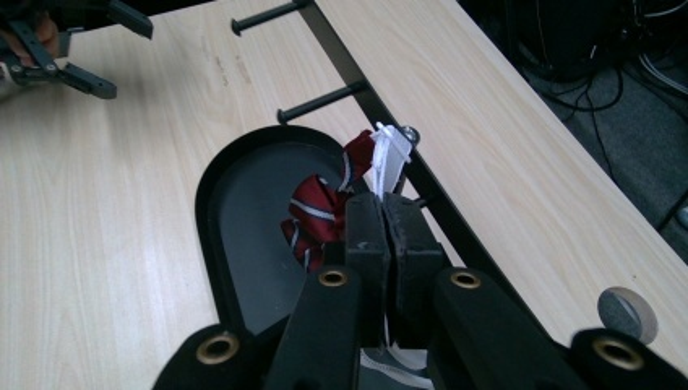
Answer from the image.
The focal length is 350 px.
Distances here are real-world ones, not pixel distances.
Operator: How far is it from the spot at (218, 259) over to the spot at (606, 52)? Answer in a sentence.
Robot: The vector from the spot at (218, 259) to the spot at (606, 52) has a length of 151.6 cm.
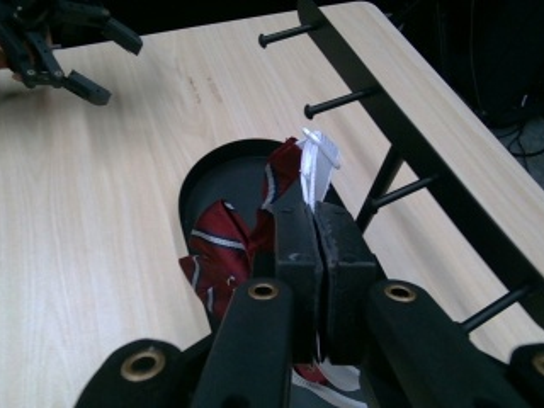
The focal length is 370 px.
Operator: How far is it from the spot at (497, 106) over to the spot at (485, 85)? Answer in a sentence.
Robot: The vector from the spot at (497, 106) to the spot at (485, 85) has a length of 8.4 cm.
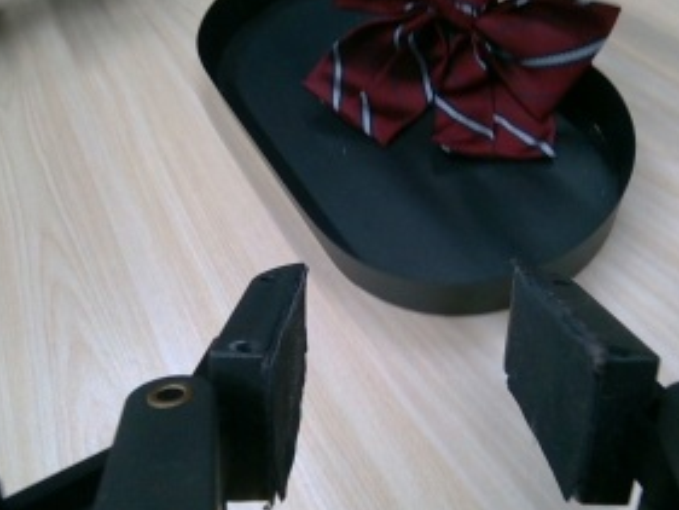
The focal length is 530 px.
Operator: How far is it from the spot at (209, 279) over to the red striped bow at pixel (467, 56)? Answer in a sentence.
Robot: The vector from the spot at (209, 279) to the red striped bow at pixel (467, 56) has a length of 17.2 cm.
